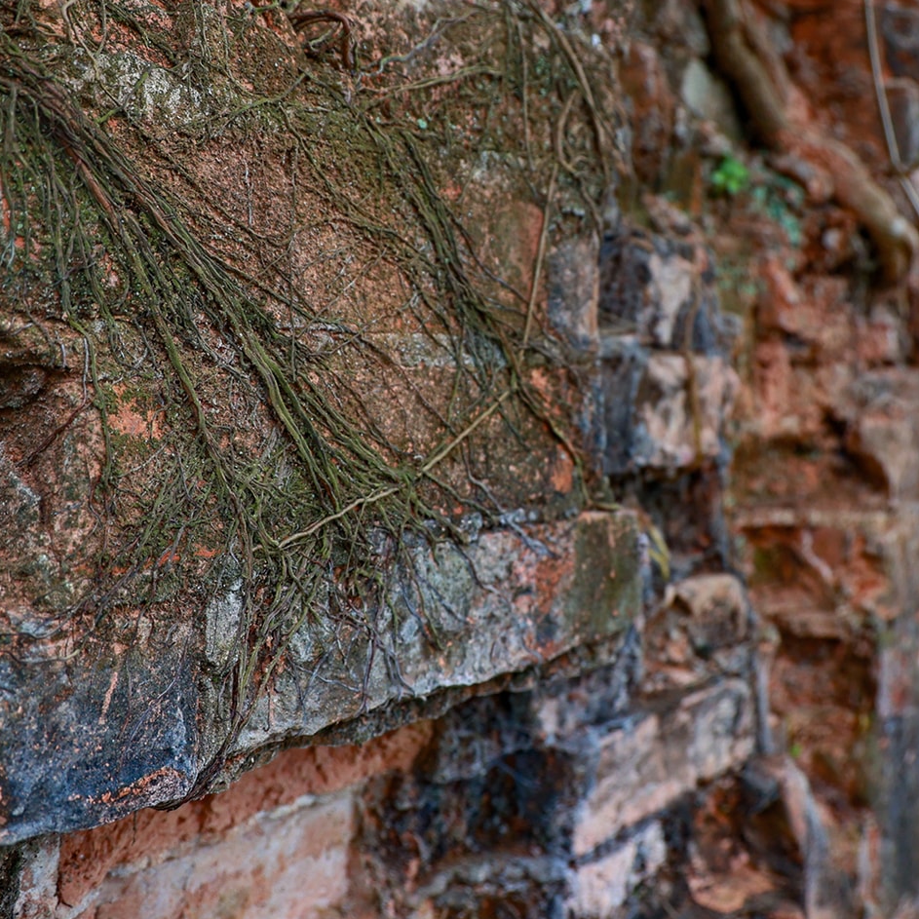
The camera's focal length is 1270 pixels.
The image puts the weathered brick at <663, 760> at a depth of 0.751 m.
